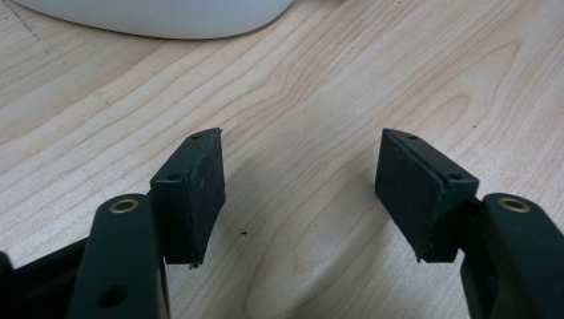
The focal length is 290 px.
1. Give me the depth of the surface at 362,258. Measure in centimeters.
It's about 9.7cm away.
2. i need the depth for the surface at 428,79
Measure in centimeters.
The depth is 13.2cm.
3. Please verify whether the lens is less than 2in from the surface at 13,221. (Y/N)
N.
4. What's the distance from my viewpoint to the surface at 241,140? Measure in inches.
It's roughly 4.6in from the lens.
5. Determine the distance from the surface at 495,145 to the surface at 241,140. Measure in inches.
My estimate is 4.1in.
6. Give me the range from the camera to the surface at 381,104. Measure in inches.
It's 4.9in away.
